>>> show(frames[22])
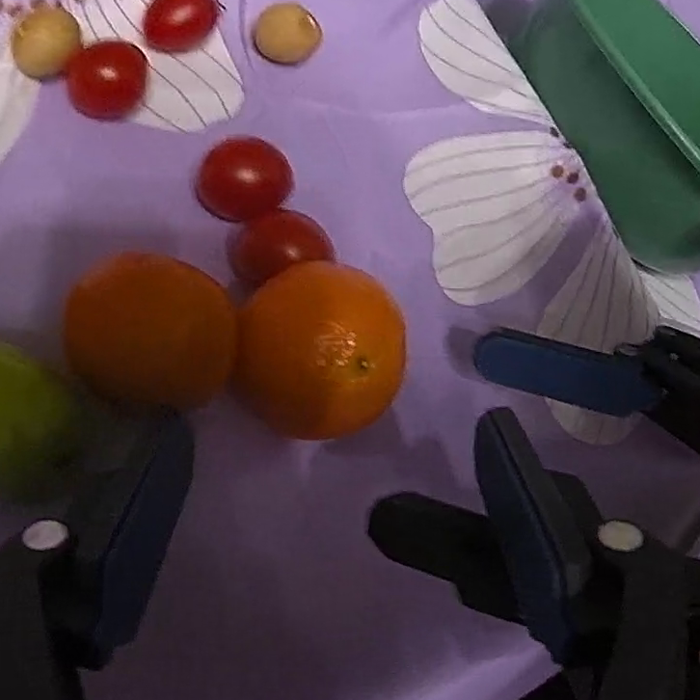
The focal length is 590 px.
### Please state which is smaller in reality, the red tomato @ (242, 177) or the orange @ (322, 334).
the red tomato

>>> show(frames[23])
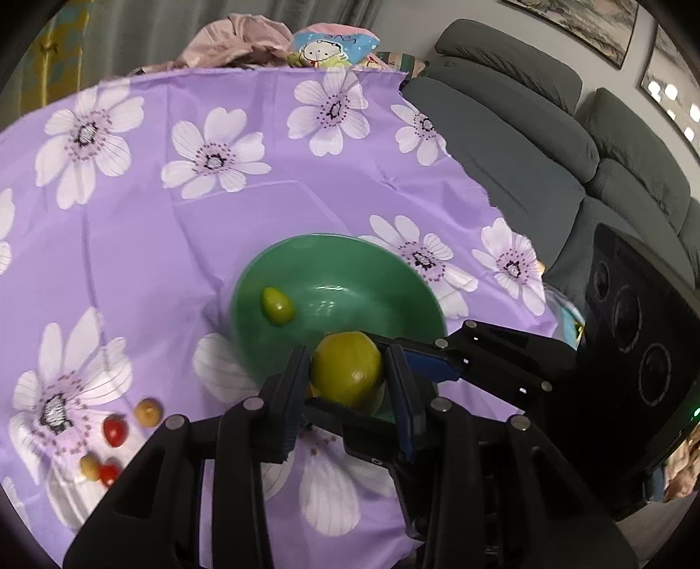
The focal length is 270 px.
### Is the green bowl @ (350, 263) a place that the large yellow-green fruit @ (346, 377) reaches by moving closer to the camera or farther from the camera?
farther

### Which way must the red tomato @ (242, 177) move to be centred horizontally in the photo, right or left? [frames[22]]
right

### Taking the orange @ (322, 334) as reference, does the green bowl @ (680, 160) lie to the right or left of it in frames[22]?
right

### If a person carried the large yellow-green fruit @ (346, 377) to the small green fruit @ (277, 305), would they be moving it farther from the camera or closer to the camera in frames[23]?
farther

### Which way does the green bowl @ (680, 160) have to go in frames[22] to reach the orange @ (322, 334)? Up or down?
down

